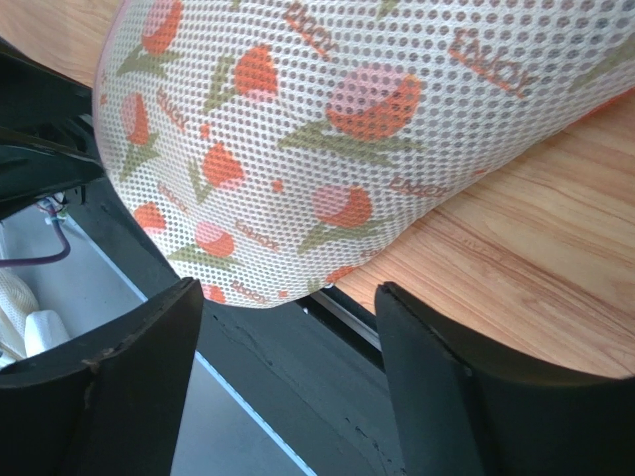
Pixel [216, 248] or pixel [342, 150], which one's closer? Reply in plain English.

Comparing pixel [342, 150] with pixel [216, 248], the nearer to the camera is pixel [342, 150].

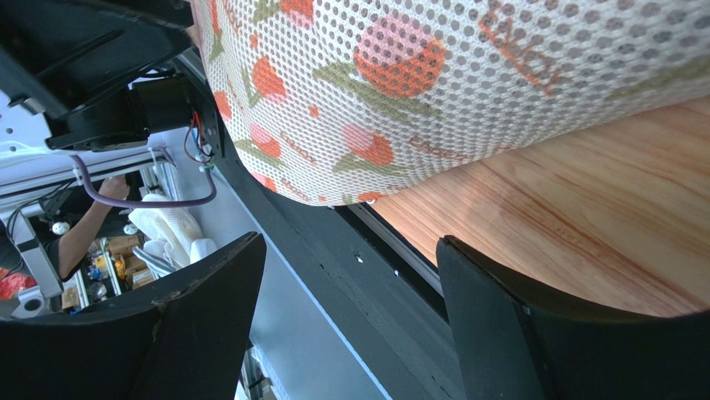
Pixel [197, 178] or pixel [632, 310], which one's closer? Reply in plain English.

Comparing pixel [632, 310] with pixel [197, 178], the nearer to the camera is pixel [632, 310].

